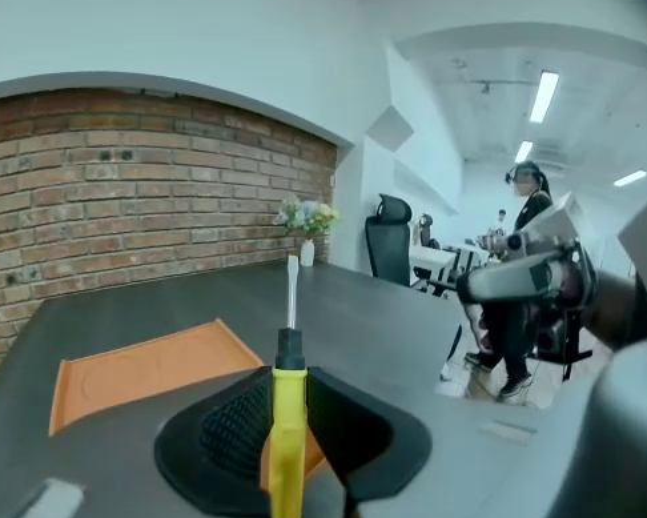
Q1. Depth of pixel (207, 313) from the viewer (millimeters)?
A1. ~433 millimetres

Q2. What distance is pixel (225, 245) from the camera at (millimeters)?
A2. ~767 millimetres

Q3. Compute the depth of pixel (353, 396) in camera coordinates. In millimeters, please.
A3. ~69 millimetres

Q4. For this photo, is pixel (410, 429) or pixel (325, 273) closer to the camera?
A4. pixel (410, 429)

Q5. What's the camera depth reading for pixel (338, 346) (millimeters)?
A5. ~397 millimetres

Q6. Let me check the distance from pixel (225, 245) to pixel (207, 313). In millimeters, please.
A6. ~403 millimetres

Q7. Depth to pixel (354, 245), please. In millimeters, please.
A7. ~1192 millimetres

